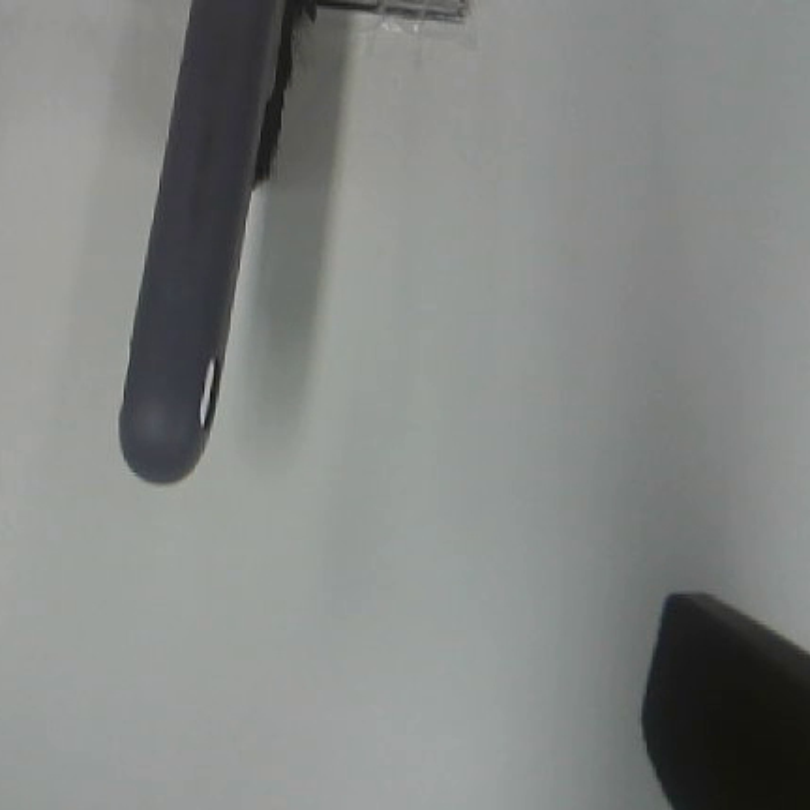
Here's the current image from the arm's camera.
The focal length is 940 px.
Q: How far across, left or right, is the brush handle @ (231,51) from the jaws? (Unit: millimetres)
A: 13 millimetres left
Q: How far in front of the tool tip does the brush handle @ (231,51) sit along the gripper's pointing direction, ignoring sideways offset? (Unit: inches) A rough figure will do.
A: Around 8 inches
